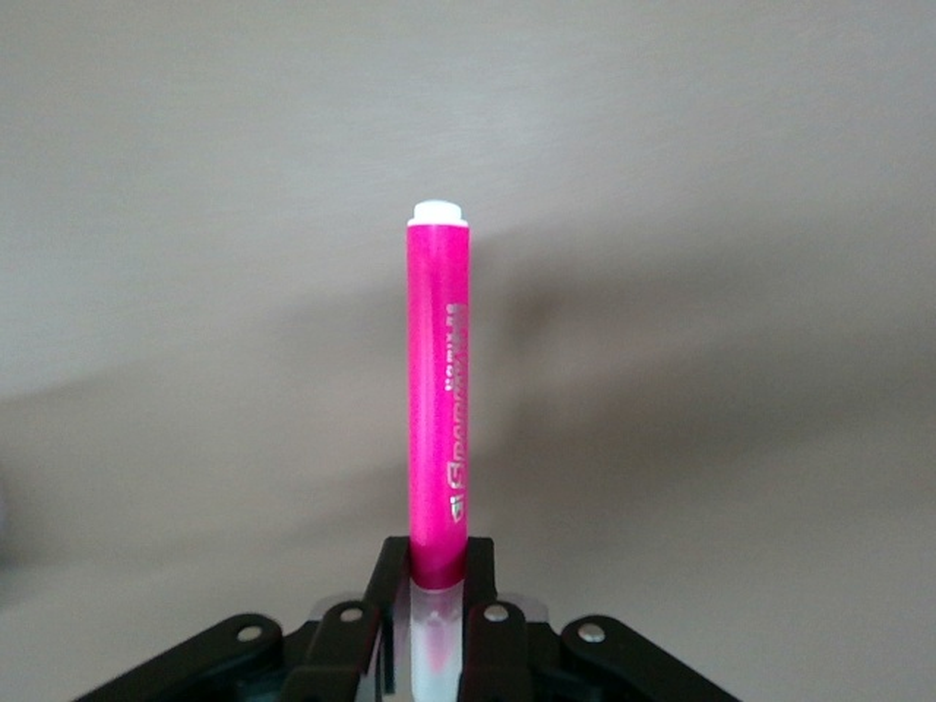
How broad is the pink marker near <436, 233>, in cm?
1.4 centimetres.
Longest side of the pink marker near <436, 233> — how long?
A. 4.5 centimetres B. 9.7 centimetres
B
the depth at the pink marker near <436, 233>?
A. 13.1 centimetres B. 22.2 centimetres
A
